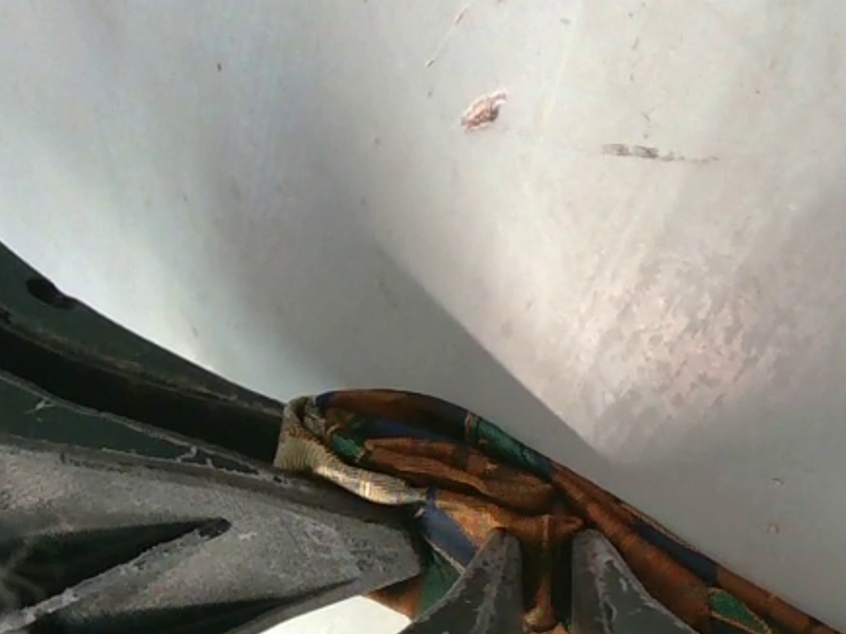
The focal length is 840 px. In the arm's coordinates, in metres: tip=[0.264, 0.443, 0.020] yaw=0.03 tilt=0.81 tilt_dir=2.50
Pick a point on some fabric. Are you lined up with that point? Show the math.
Fabric: pixel (395, 444)
Where the gripper would land, going straight down: (546, 544)
Gap right in the picture: about -0.029 m
Gap up in the picture: about 0.014 m
Picture right, in the arm's axes = (cos(yaw), sin(yaw)) = (cos(0.03), sin(0.03)) = (1.000, 0.030)
Picture up, in the arm's axes = (-sin(yaw), cos(yaw)) = (-0.030, 1.000)
Move = gap right * picture right + gap up * picture up = -0.029 * (1.000, 0.030) + 0.014 * (-0.030, 1.000) = (-0.029, 0.013) m
Goal = tip + move = (0.264, 0.443) + (-0.029, 0.013) = (0.235, 0.456) m
Length of the move = sqrt((-0.029)^2 + 0.013^2) = 0.032 m
Lined up (within 0.02 m)? 0.032 >= 0.02, so no
